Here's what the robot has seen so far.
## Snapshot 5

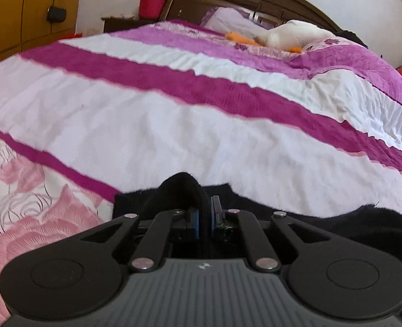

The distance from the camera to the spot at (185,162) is 21.7 cm.
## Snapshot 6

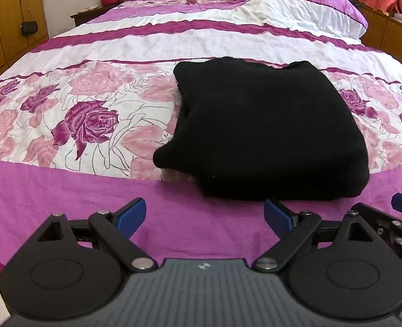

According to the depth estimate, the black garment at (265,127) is 17.5 cm from the camera.
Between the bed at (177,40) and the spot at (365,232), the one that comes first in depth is the spot at (365,232).
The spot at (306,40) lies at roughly 48.4 cm from the camera.
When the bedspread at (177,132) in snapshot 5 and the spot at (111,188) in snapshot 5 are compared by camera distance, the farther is the bedspread at (177,132) in snapshot 5.
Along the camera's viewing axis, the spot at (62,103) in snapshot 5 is 24.4 cm out.
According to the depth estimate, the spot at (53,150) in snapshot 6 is 20.7 cm from the camera.
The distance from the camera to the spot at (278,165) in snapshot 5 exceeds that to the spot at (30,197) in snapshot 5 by 11.3 cm.
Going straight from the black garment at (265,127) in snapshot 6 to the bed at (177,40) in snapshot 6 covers 40.0 cm.
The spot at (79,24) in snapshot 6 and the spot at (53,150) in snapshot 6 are 204.8 cm apart.
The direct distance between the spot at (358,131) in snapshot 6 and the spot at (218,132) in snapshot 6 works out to 14.5 cm.
